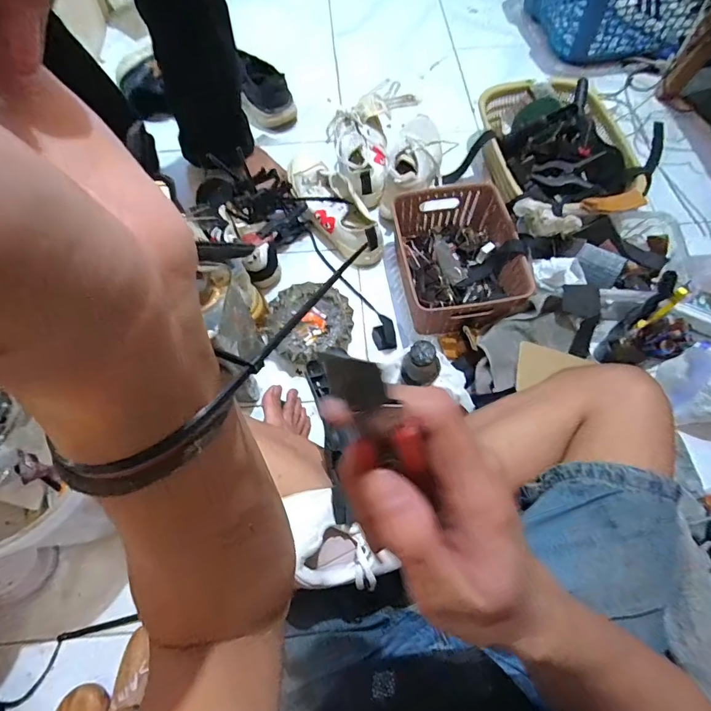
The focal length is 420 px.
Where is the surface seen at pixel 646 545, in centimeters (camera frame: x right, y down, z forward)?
(29.6, 19.4, 42.8)

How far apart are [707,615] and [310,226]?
795 mm

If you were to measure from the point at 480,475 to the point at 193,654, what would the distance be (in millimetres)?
184

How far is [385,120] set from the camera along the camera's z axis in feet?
3.038

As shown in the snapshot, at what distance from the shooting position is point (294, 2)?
1.140 metres

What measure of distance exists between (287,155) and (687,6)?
2.969 ft

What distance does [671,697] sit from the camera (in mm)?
271

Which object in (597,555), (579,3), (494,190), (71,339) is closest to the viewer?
(71,339)

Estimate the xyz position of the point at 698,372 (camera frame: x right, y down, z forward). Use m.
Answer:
(0.521, 0.026, 0.638)

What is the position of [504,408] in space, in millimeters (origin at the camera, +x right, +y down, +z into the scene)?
(195, 70, 549)

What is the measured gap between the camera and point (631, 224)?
737 millimetres

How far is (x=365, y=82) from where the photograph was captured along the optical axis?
1.017 m

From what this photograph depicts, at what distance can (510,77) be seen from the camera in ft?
3.149

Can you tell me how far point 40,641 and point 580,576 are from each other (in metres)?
0.666

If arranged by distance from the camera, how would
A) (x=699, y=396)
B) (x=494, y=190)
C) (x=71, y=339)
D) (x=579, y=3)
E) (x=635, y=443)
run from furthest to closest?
(x=579, y=3) > (x=494, y=190) > (x=699, y=396) > (x=635, y=443) > (x=71, y=339)

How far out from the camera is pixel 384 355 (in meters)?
0.718

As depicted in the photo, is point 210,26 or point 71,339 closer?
point 71,339

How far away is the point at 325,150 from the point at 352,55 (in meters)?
0.341

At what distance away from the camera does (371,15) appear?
111.9 cm

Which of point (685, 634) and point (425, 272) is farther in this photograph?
point (425, 272)

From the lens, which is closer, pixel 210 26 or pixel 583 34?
pixel 210 26

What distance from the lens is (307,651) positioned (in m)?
0.398

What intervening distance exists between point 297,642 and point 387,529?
328mm
